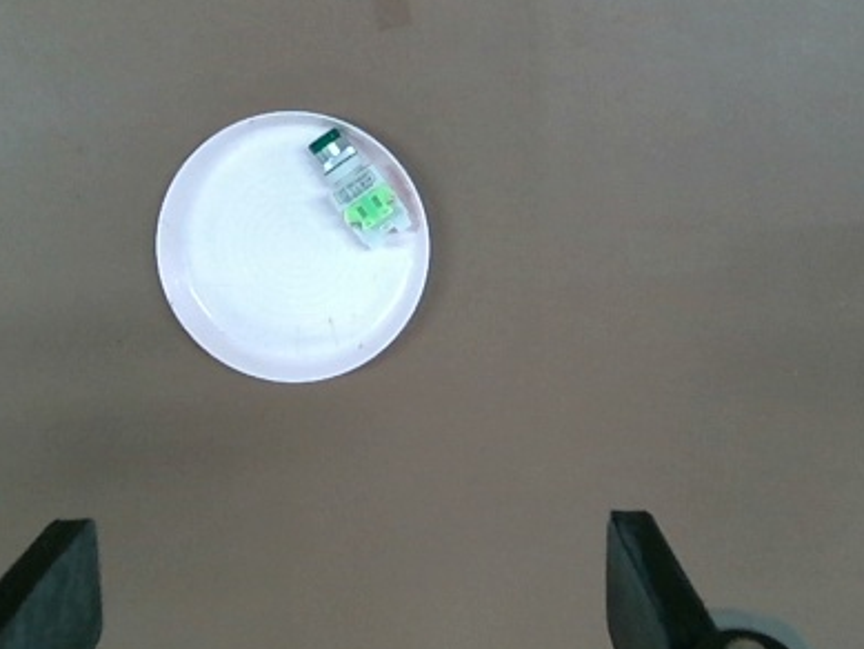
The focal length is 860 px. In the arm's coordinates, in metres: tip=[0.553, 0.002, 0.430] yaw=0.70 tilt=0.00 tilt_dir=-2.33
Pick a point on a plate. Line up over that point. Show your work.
Plate: at (269, 281)
Spot straight below the gripper: (401, 242)
Gap right in the image: about -0.092 m
Gap up in the image: about -0.026 m
Image right, in the arm's axes = (cos(yaw), sin(yaw)) = (cos(0.70), sin(0.70)) = (0.765, 0.644)
Image up, in the arm's axes = (-sin(yaw), cos(yaw)) = (-0.644, 0.765)
Move = gap right * image right + gap up * image up = -0.092 * (0.765, 0.644) + (-0.026) * (-0.644, 0.765) = (-0.054, -0.079) m
Target = tip + move = (0.553, 0.002) + (-0.054, -0.079) = (0.499, -0.077) m
Distance to move = sqrt((-0.054)^2 + (-0.079)^2) = 0.096 m
Already lined up (within 0.02 m)? 0.096 >= 0.02, so no
